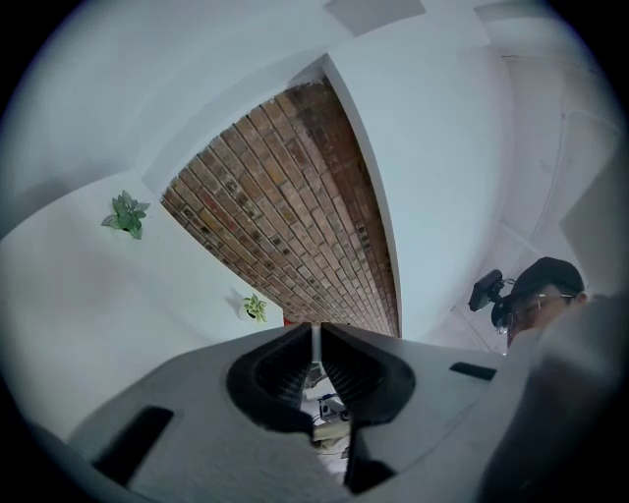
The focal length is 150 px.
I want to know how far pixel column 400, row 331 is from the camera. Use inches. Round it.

79 inches or so.

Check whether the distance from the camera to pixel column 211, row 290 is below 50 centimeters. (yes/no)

Yes

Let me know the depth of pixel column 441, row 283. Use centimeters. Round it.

130 centimeters from the camera.

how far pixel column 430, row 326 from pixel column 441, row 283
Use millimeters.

Looks like 2307 millimeters.

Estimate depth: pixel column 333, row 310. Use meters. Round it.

The camera is 1.21 meters from pixel column 333, row 310.

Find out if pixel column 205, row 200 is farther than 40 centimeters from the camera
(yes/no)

Yes

